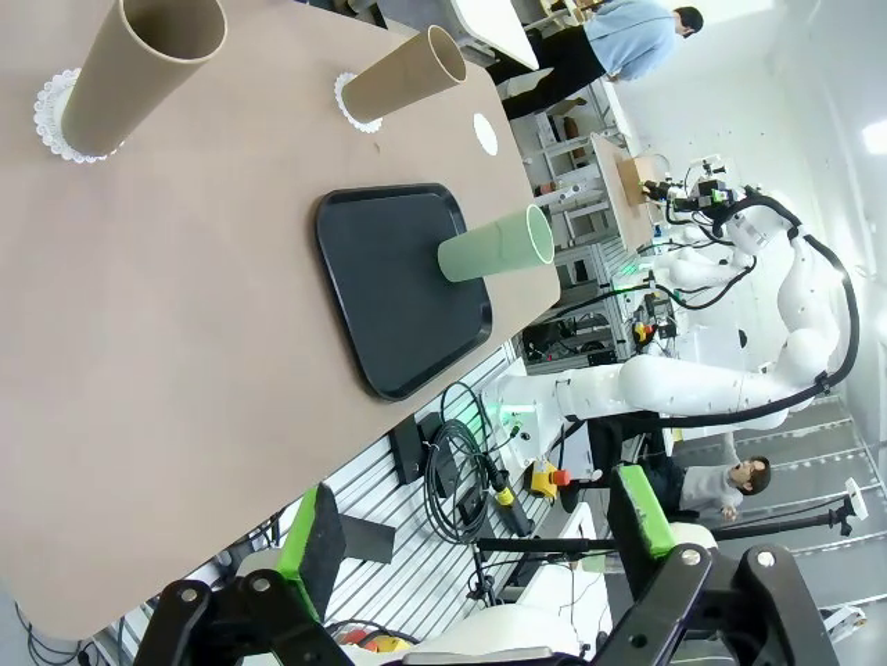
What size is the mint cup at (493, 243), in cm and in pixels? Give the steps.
Physical size ≈ 17.2 cm
Edge pixels: (438, 254), (551, 232)
Size in pixels = sqrt((551 - 438)^2 + (254 - 232)^2) = 115 px
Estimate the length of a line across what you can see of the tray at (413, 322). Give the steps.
Physical size ≈ 26.5 cm
Edge pixels: (375, 188), (437, 373)
Size in pixels = sqrt((437 - 375)^2 + (373 - 188)^2) = 195 px
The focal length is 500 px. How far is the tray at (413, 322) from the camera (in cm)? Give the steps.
Depth = focal length * physical size / size in pixels = 500 * 26.5 / 195 = 67.9 cm
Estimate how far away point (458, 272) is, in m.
0.750
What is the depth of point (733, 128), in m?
4.045
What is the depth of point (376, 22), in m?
1.599
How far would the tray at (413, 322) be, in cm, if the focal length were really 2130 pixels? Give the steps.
Depth = focal length * physical size / size in pixels = 2130 * 26.5 / 195 = 289.5 cm
